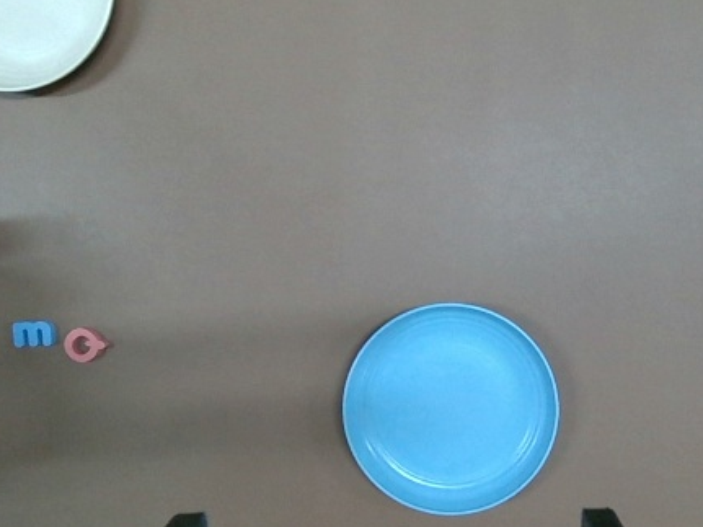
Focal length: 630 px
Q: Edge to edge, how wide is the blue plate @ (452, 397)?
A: 7.7 in
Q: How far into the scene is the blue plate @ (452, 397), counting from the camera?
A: 23.3 in
